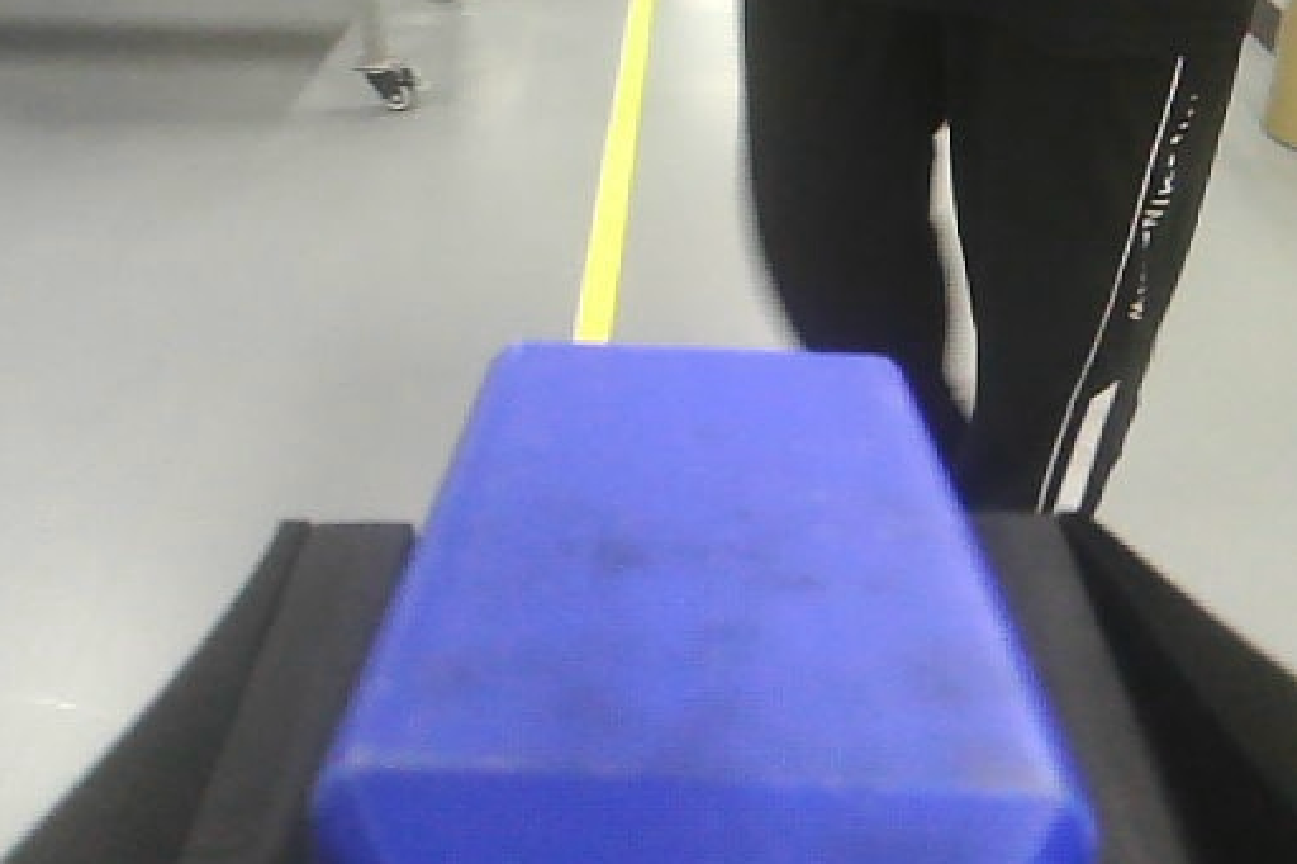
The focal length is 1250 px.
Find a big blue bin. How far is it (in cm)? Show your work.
Location: (697, 662)
Opposite edges: (383, 627), (1009, 627)
Size in pixels = 1009 - 383 = 626 px
True size ~ 4.2 cm
Distance from the camera = focal length * true size / size in pixels = 1250 * 4.2 / 626 = 8.4 cm
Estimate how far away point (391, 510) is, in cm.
155.1
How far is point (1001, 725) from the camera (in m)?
0.075
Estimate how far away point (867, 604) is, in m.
0.085
